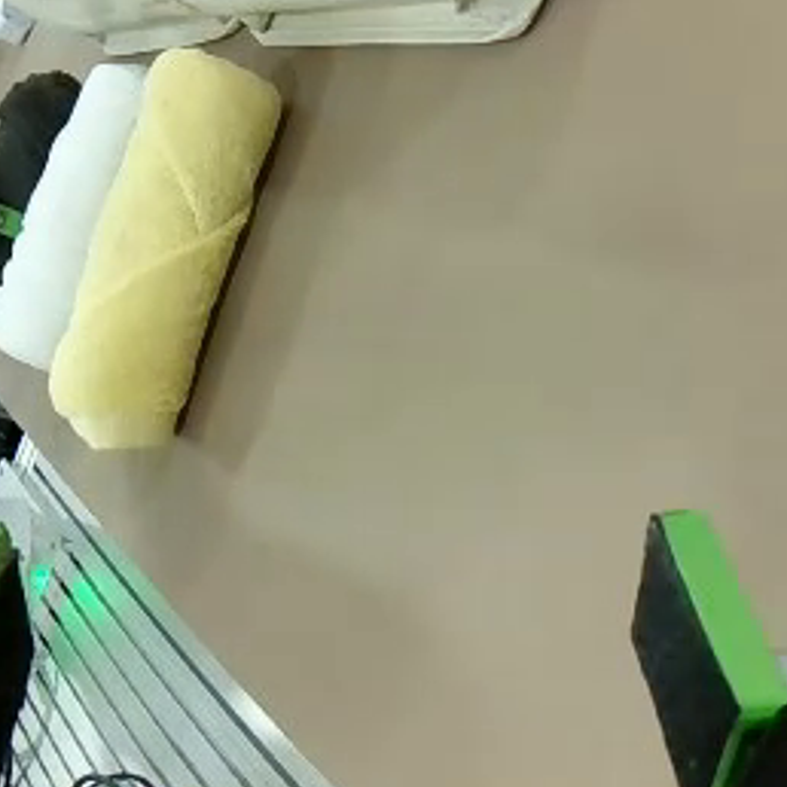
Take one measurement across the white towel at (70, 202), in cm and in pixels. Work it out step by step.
True size: about 20.4 cm
Edges: (14, 355), (122, 64)
Apparent size = sqrt((122 - 14)^2 + (355 - 64)^2) = 310 px
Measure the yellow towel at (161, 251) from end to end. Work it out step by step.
True size: about 22.1 cm
Edges: (95, 447), (225, 63)
Apparent size = sqrt((225 - 95)^2 + (447 - 63)^2) = 405 px
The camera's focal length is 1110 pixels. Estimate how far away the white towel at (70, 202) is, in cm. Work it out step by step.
Distance from the camera = focal length * true size / apparent size = 1110 * 20.4 / 310 = 73.0 cm
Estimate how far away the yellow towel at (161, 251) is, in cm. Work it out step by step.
Distance from the camera = focal length * true size / apparent size = 1110 * 22.1 / 405 = 60.6 cm
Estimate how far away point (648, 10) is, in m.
0.42
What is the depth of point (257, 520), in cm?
52.1
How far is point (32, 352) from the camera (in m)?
0.69
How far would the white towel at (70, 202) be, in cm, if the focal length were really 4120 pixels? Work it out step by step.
Distance from the camera = focal length * true size / apparent size = 4120 * 20.4 / 310 = 271.1 cm
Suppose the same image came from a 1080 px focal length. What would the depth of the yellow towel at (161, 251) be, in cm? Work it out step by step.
Distance from the camera = focal length * true size / apparent size = 1080 * 22.1 / 405 = 58.9 cm
